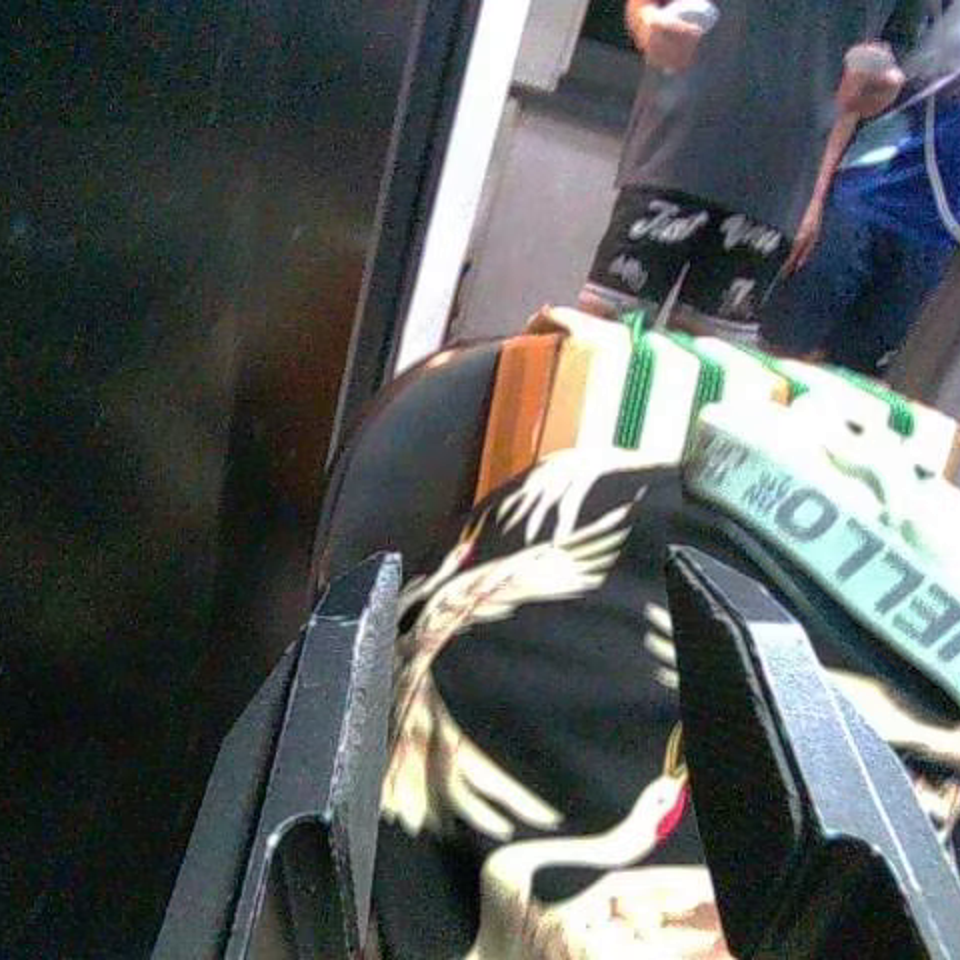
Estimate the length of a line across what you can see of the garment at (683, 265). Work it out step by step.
True size ≈ 25.4 cm
Endpoints: (604, 236), (762, 294)
Apparent size = √((762 - 604)² + (294 - 236)²) = 168 px
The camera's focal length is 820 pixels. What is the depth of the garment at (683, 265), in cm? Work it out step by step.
Distance from the camera = focal length · true size / apparent size = 820 · 25.4 / 168 = 124.0 cm
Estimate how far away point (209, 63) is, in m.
0.176
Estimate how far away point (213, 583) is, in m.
0.289
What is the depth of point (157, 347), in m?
0.199
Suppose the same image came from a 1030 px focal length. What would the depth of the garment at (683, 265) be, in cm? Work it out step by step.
Distance from the camera = focal length · true size / apparent size = 1030 · 25.4 / 168 = 155.7 cm
